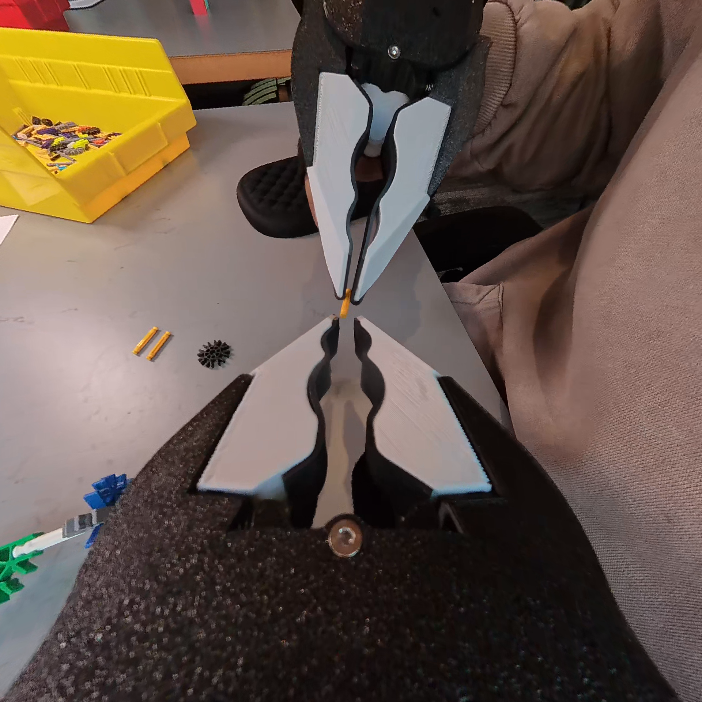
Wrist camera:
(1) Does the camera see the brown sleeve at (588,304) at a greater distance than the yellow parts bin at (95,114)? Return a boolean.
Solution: false
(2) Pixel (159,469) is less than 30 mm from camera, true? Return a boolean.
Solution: false
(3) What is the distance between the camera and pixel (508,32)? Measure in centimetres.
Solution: 19.1 cm
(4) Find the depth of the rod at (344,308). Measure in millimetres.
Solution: 159 mm
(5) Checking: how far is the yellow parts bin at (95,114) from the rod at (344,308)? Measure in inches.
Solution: 21.0 in
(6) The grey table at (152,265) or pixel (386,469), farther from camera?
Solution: the grey table at (152,265)
